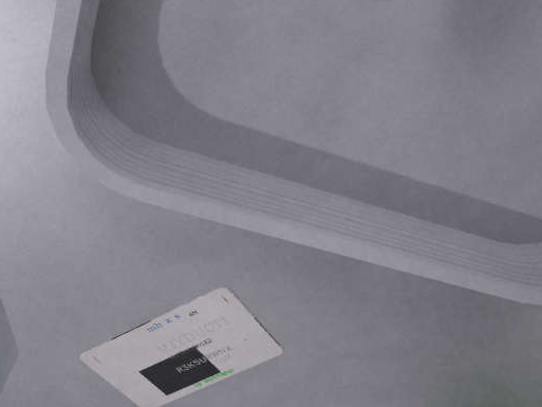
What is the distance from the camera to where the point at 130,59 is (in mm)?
181

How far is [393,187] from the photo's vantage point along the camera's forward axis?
216 mm

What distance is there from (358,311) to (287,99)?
11.6 cm

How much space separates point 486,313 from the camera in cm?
26.5

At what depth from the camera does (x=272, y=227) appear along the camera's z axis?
0.19 metres

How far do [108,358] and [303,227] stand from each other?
139mm

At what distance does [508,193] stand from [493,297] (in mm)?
62

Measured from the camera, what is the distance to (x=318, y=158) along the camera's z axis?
206 mm

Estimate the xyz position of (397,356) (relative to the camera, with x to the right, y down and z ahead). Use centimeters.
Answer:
(6.4, 7.7, 28.0)

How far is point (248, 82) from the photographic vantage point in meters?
0.19

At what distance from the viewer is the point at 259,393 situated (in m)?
0.29

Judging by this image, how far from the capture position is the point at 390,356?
0.919ft

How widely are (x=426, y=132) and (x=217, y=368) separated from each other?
0.16 meters

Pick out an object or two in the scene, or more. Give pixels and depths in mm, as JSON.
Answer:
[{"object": "card", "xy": [183, 350], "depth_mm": 269}]

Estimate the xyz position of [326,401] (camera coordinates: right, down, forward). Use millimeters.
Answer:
(30, 106, 299)
